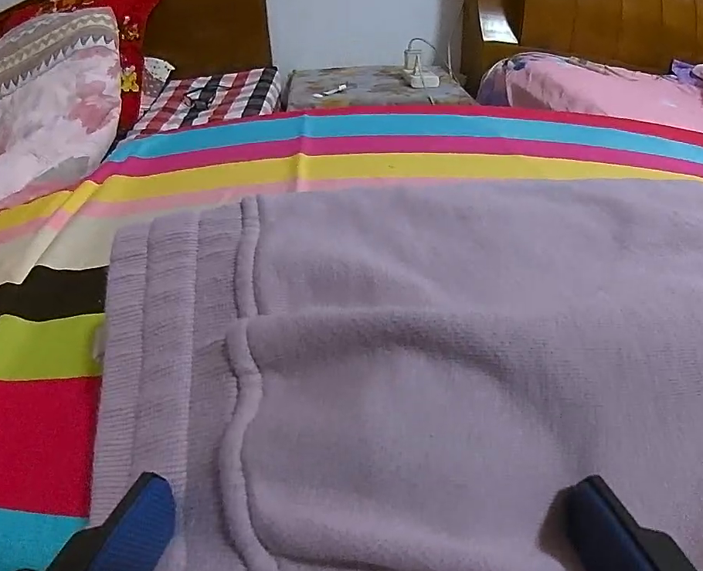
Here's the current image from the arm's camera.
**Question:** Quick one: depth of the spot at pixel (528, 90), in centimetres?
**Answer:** 106.5 centimeters.

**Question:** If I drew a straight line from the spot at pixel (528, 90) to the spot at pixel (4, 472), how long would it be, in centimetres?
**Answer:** 122.1 centimeters.

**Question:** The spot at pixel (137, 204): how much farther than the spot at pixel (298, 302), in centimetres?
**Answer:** 16.1 centimeters.

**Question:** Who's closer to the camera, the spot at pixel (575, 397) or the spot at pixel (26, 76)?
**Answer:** The spot at pixel (575, 397).

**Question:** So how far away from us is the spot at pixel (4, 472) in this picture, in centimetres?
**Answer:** 14.7 centimeters.

